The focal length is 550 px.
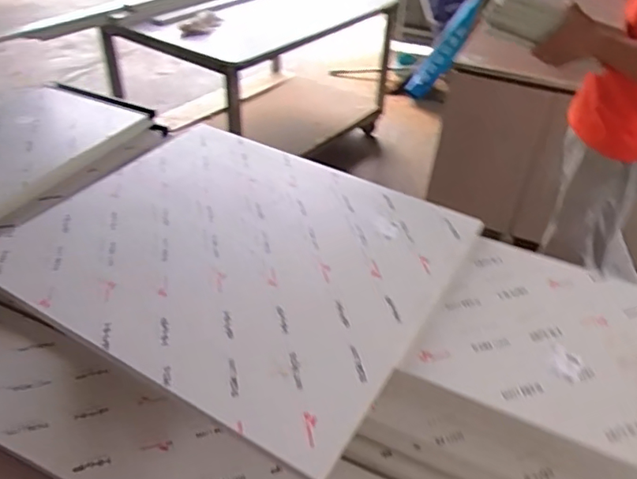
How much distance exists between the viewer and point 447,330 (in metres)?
0.753

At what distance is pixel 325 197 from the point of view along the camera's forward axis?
947 mm

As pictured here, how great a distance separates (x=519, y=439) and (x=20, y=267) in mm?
679

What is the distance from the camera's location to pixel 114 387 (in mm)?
796

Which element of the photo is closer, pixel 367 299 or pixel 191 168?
pixel 367 299

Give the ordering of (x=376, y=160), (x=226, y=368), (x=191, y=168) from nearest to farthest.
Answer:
(x=226, y=368), (x=191, y=168), (x=376, y=160)

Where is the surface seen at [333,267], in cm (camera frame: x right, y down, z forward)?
(2.2, 4.1, 79.9)

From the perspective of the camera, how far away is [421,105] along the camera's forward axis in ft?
9.069

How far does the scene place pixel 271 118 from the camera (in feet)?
7.513

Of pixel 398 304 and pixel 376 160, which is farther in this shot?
pixel 376 160

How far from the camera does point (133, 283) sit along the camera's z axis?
0.747 metres

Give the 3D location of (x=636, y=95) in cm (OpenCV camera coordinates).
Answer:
(68.4, -31.0, 121.0)

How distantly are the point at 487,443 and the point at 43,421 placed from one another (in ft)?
1.929

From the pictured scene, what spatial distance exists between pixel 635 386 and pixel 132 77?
2.295m

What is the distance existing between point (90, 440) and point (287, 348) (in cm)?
30.6

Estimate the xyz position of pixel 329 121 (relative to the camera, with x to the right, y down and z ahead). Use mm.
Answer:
(47, -504, 2359)

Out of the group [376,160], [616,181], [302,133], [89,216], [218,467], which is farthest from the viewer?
[376,160]

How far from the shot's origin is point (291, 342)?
2.278 ft

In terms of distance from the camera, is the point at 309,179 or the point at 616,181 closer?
the point at 309,179

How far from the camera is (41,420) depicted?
74.7 cm

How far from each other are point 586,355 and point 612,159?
2.600 ft

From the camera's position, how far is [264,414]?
61.0 centimetres

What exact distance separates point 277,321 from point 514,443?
323 mm
